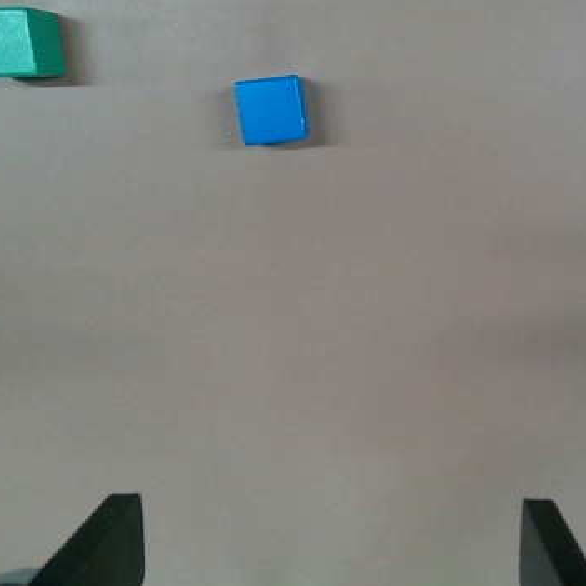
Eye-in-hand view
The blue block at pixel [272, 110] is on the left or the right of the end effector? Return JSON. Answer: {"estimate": "left"}
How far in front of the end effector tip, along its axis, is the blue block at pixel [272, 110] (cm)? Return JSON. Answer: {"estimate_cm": 36.0}
